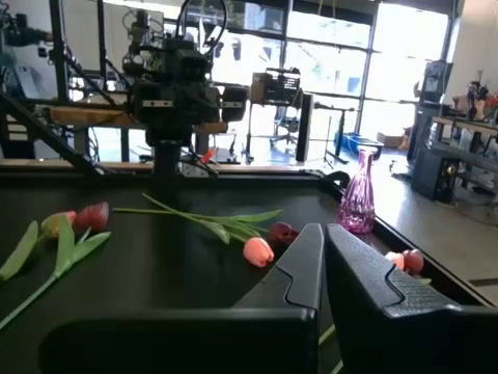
(1) Panning which way, right or left, would be sensible if you want the leaf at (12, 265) centred in the shot?
Solution: left
(2) From the camera's view, if a tape measure were pulled out from the leaf to reach the gripper, which way would it extend, right or left?
Solution: right
